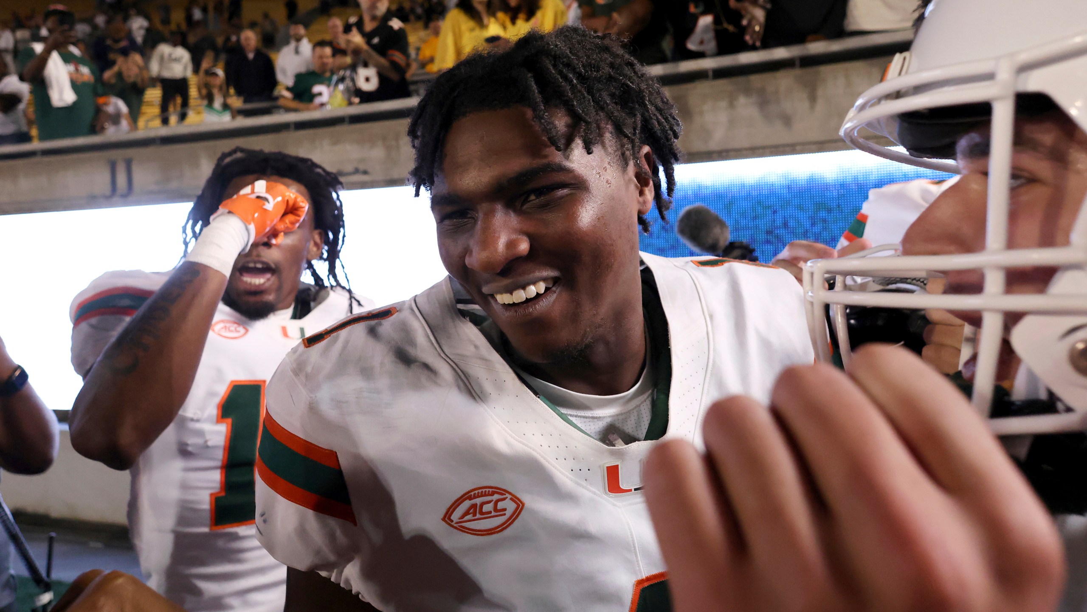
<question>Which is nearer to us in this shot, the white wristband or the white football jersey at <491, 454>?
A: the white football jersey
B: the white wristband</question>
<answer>A</answer>
